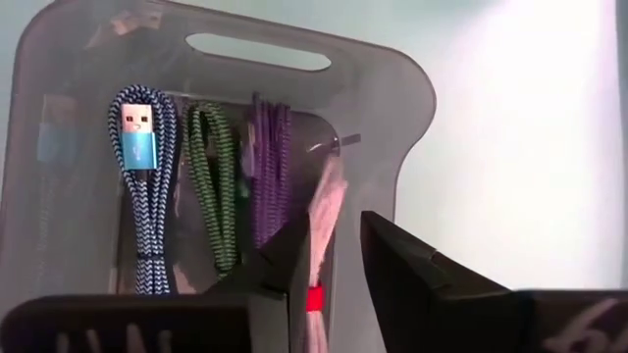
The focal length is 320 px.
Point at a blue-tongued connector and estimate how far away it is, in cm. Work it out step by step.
Pixel: (138, 141)
Edge pixels: (139, 132), (139, 170)
Apparent span = 170 − 132 = 38 px
Actual span ≈ 1.7 cm
Distance = focal length × actual span ÷ apparent span = 320 × 1.7 ÷ 38 = 14.3 cm
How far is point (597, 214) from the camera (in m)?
0.26
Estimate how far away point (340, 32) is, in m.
0.20
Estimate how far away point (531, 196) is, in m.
0.24
